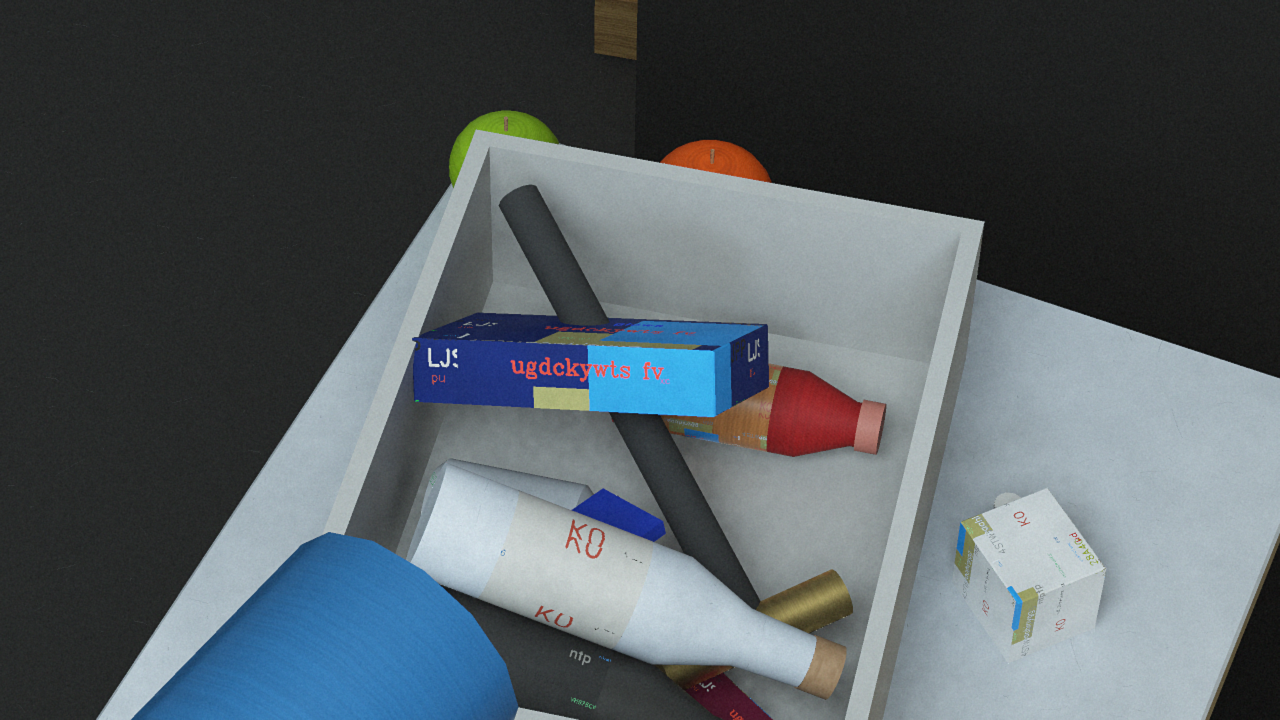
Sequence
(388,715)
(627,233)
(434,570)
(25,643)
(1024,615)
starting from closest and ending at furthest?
(388,715) → (434,570) → (1024,615) → (627,233) → (25,643)

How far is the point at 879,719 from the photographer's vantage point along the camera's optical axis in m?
1.81

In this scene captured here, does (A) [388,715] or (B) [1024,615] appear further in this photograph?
(B) [1024,615]

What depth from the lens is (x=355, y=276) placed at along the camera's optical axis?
3302 mm

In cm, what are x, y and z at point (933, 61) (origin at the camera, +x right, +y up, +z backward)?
(20.1, 20.4, -230.9)

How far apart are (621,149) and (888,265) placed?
148.7cm

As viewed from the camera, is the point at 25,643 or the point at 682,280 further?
the point at 25,643

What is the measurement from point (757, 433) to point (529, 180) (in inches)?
7.92

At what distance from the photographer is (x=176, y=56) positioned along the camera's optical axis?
11.480 ft

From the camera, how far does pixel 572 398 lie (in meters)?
1.83

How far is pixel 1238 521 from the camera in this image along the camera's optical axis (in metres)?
1.94

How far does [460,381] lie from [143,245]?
5.021ft

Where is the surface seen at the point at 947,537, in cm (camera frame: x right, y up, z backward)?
(17.6, -10.1, -192.5)

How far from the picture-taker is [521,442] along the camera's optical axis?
1.96 m

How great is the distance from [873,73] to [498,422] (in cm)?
50.2

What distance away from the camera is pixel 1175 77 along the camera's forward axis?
2228 millimetres

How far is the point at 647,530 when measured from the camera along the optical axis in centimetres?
181.9
